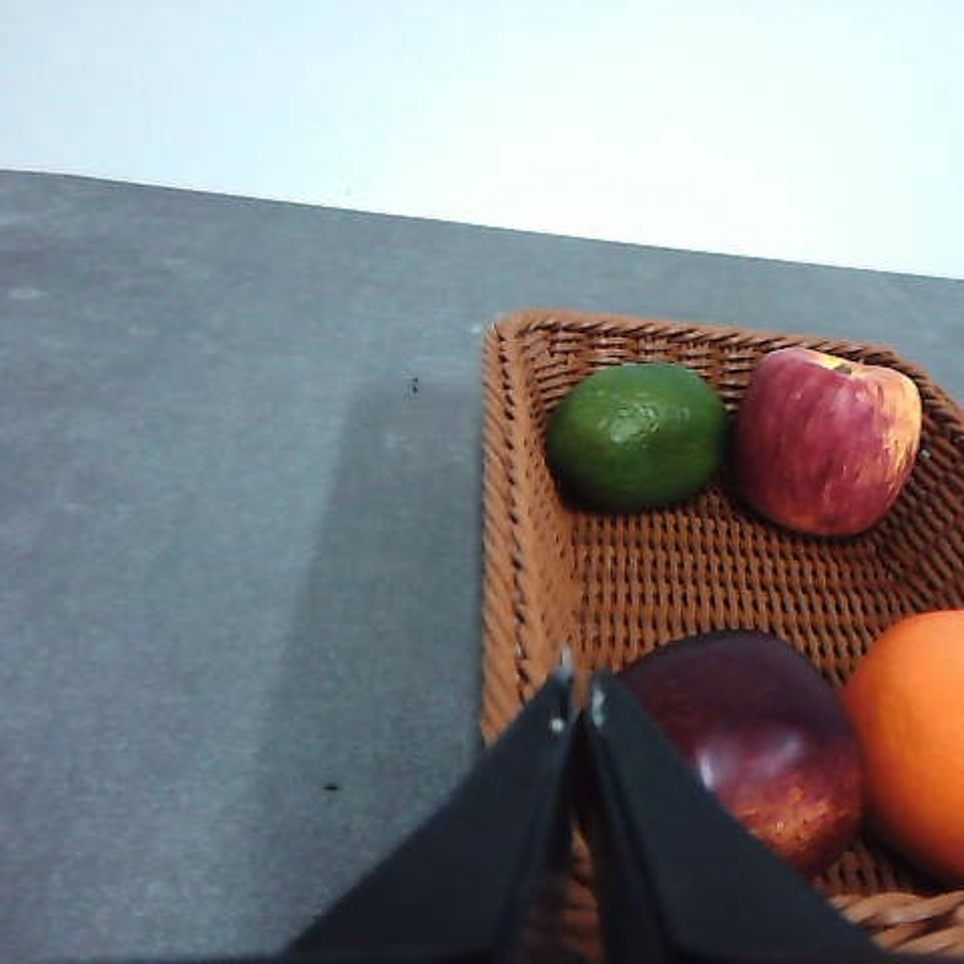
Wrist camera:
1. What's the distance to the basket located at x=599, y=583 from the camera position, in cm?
Around 32.8 centimeters.
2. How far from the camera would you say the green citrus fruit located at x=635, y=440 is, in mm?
Somewhere near 337 millimeters.
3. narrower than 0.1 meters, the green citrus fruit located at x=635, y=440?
yep
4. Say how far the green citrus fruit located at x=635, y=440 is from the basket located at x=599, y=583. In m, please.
Straight line: 0.054 meters.
